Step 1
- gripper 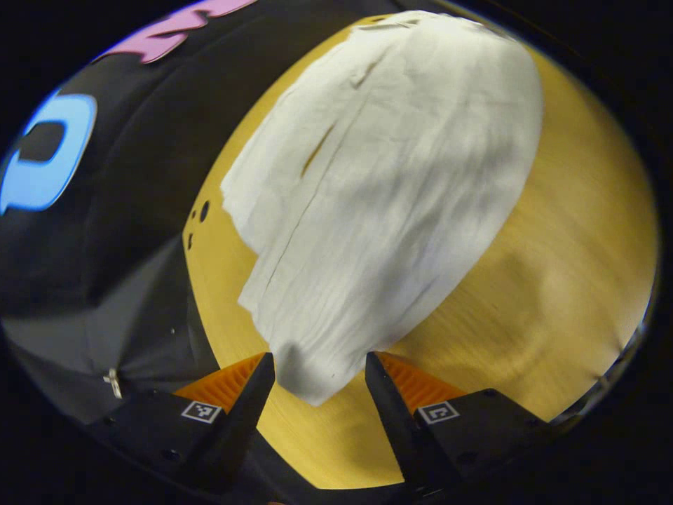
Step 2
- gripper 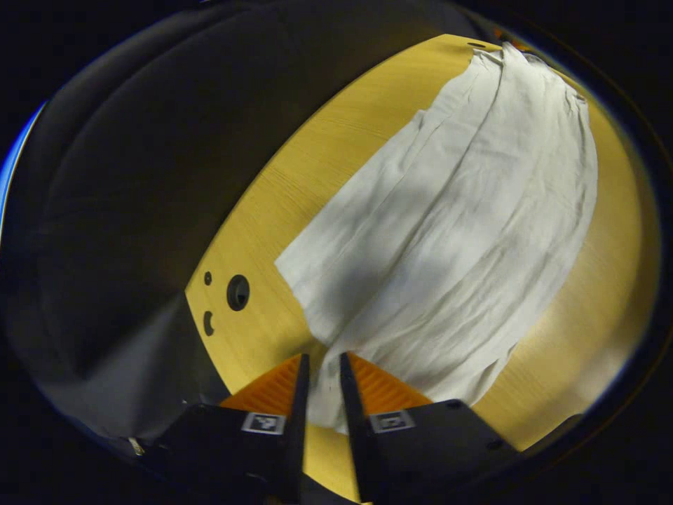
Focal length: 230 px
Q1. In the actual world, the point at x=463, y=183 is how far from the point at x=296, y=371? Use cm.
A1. 20.2

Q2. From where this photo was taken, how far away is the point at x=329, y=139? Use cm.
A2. 26.5

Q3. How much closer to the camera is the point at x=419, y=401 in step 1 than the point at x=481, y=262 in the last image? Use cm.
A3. 7.2

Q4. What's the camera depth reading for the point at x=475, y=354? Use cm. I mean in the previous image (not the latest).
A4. 9.5

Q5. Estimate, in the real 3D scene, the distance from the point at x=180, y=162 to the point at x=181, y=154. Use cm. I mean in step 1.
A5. 2.1

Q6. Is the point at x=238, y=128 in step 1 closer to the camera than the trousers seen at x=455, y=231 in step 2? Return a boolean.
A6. false

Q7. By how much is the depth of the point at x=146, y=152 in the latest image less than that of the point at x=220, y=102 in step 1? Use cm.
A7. 20.3

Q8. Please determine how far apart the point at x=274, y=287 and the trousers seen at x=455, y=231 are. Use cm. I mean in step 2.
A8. 19.8

